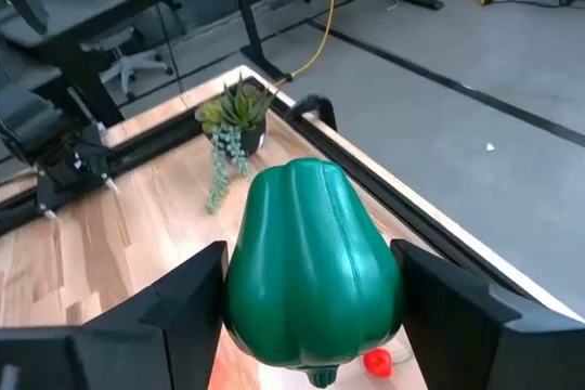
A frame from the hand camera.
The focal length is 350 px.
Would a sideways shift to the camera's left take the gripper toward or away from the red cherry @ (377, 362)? away from
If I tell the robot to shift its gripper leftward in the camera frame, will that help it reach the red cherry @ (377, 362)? no
